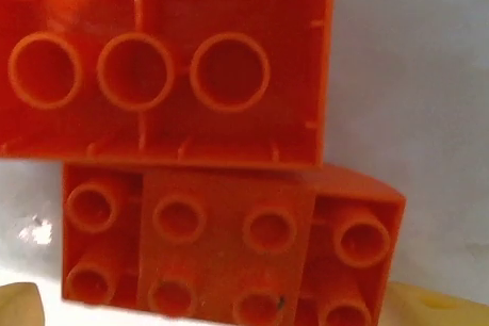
which way does the hollow-side-up brick at 140,67 need to move to get to the studs-up brick at 230,253? left or right?
right
Gripper should back off from the studs-up brick at 230,253. Down or up in the image?
down
If the goal is to widen the gap to the hollow-side-up brick at 140,67, should the gripper travel up or down in the image?
down
